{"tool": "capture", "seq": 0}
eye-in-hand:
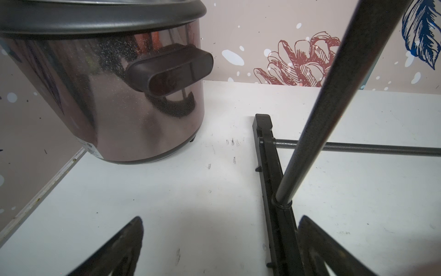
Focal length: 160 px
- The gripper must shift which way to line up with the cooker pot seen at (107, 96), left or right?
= left
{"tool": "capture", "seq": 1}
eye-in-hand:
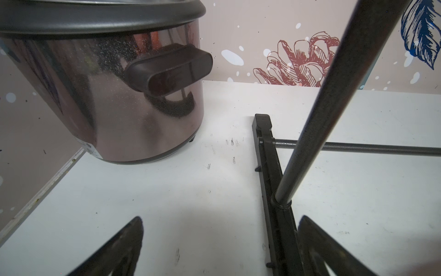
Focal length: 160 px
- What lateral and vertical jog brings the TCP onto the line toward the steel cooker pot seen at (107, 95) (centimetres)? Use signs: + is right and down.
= (-9.9, -5.5)
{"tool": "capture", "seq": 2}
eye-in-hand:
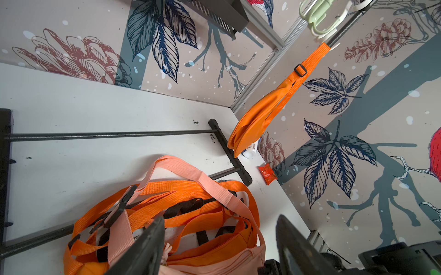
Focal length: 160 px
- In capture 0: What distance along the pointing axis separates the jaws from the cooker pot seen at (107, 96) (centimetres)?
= 7.5
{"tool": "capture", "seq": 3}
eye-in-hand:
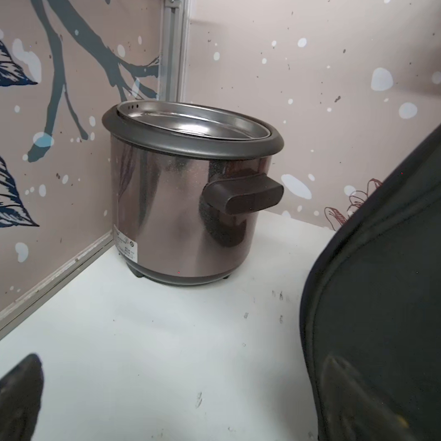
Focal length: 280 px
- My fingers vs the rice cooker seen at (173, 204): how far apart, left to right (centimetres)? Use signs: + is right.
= -0.7
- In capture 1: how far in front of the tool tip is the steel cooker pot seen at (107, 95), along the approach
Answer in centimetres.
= 7.5
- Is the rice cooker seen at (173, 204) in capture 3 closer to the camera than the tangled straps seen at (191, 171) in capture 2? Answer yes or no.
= Yes
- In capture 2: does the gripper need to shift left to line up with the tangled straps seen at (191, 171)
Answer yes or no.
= Yes
